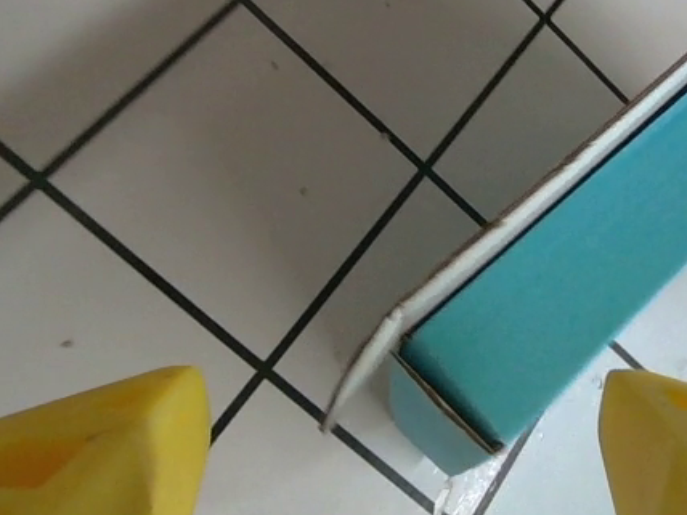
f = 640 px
To center the paper box at (639, 215) on the gripper's axis, what sideways and vertical motion is required? Answer in cm. Roughly is fine. Return JSON. Use signs: + is right and down. -> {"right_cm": 5, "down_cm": -1}
